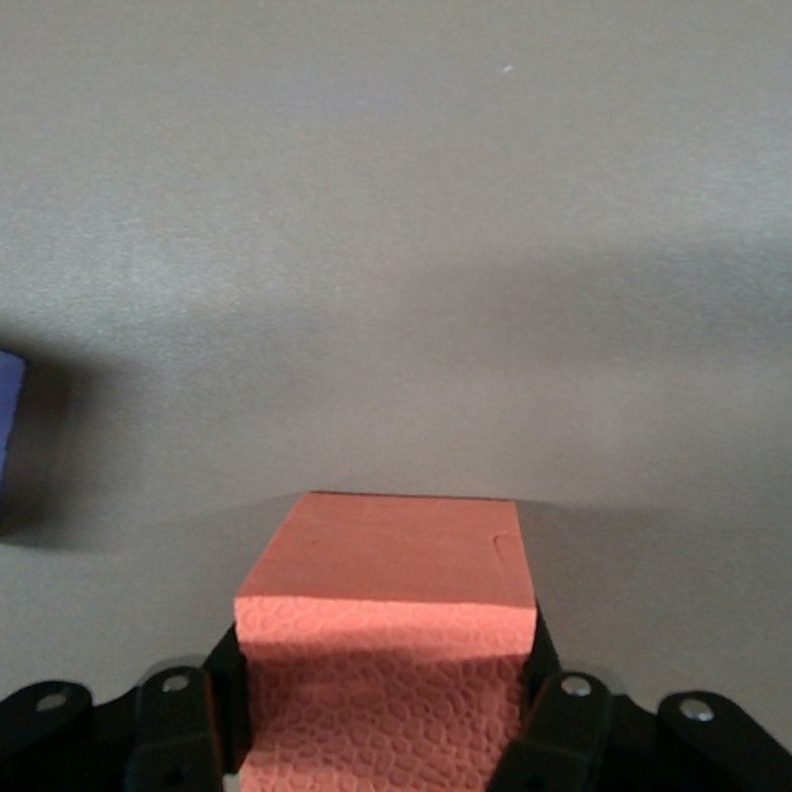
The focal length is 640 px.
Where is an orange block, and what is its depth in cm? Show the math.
Location: (386, 609)
Edges: (240, 642), (530, 642)
Apparent size = 530 − 240 = 290 px
True size ≈ 5.8 cm
Distance from the camera = focal length × true size ÷ apparent size = 640 × 5.8 ÷ 290 = 12.8 cm
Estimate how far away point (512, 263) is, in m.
0.170
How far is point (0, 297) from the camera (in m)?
0.179
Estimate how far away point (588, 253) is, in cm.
16.9
